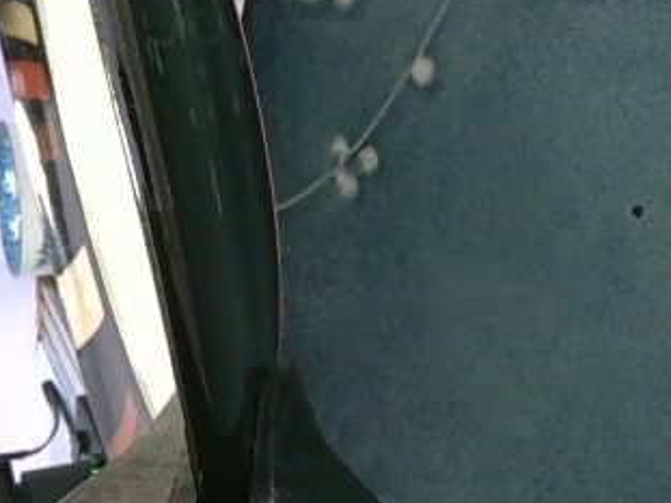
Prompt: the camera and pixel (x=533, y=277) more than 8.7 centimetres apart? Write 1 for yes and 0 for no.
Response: 1

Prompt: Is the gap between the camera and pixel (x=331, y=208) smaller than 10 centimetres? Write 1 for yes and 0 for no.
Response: 0

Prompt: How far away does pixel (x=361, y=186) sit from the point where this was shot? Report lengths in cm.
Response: About 22.8 centimetres.

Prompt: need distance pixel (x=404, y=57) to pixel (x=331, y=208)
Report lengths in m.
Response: approx 0.048 metres

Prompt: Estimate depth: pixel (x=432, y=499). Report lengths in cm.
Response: It's roughly 21.4 centimetres from the lens.

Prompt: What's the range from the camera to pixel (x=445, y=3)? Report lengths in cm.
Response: About 19.3 centimetres.

